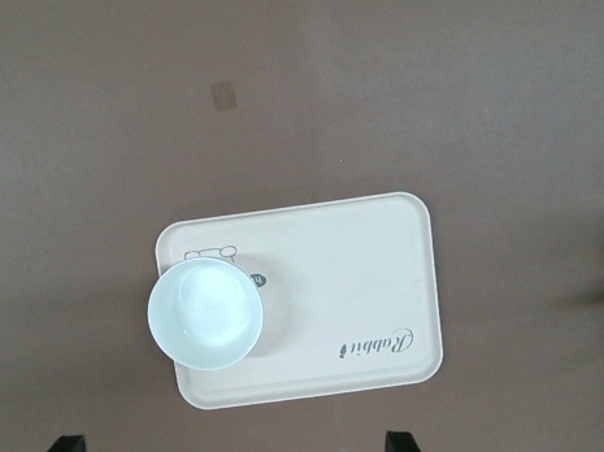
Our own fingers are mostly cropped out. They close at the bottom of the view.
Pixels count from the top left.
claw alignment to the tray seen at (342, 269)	Right: 91 mm, then up: 7 mm.
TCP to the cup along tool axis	396 mm.
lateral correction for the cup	Left.
